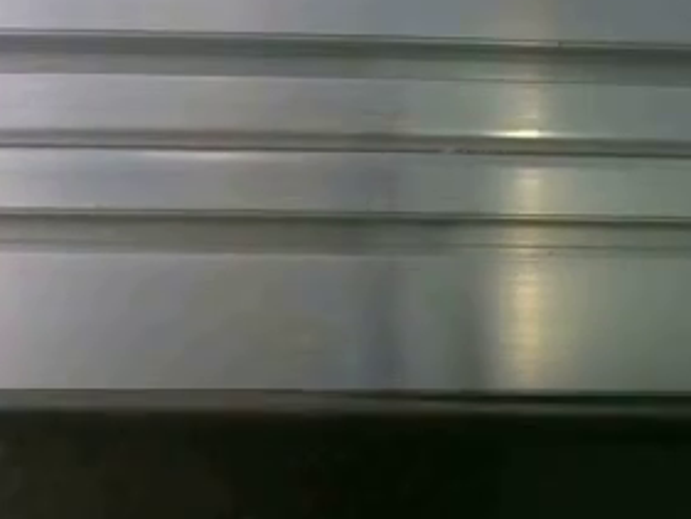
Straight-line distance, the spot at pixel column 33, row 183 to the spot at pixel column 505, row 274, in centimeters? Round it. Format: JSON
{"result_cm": 11}

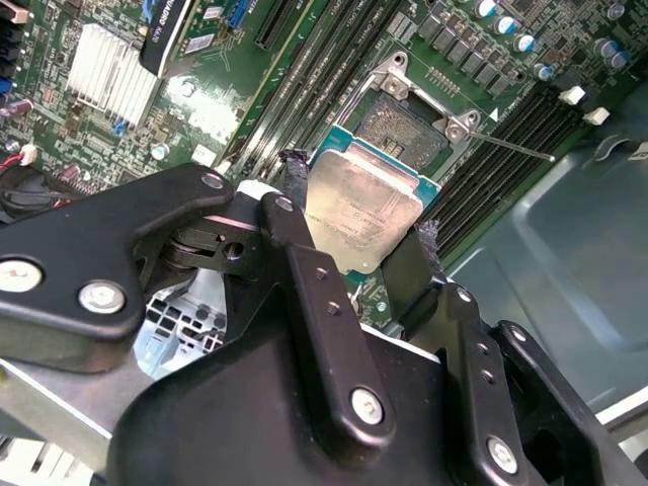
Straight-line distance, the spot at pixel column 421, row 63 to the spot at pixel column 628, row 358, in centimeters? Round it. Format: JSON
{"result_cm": 17}

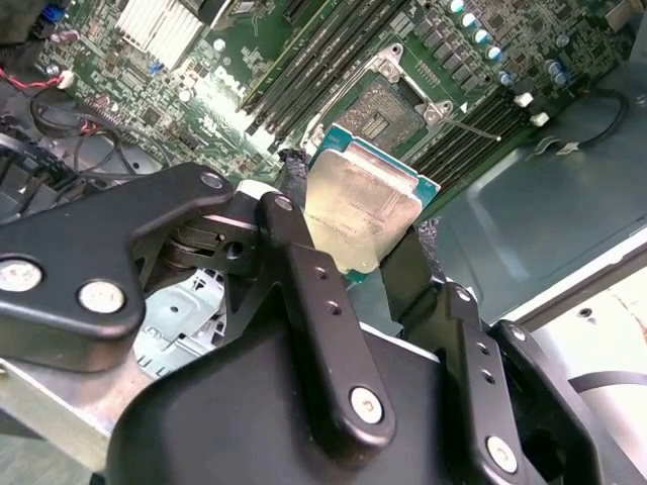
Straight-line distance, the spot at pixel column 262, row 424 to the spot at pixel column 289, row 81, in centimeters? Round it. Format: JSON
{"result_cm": 27}

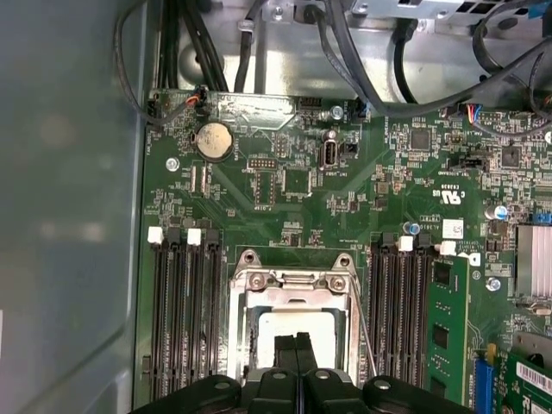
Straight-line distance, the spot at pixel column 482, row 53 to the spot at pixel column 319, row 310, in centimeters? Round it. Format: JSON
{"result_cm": 18}

